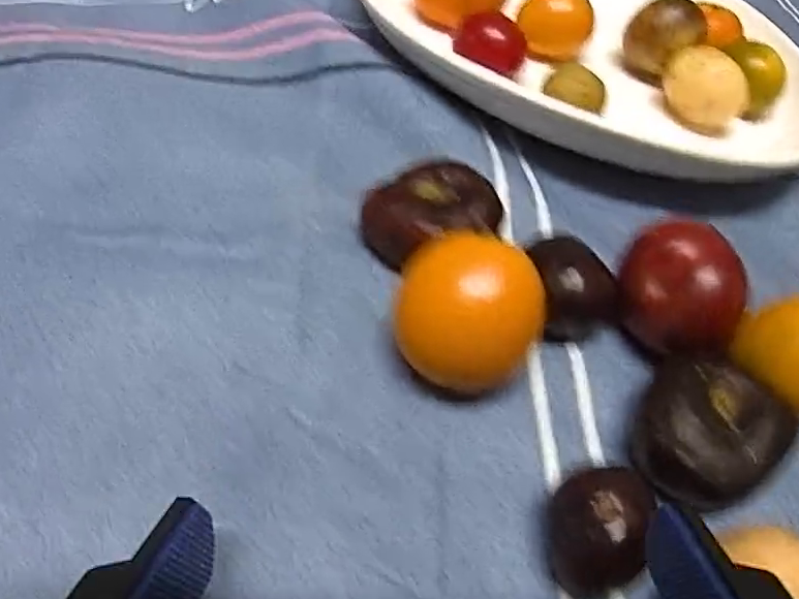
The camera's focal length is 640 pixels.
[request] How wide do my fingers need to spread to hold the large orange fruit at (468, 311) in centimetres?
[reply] 3.7 centimetres
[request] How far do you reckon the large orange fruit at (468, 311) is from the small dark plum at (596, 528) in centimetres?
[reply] 5.7 centimetres
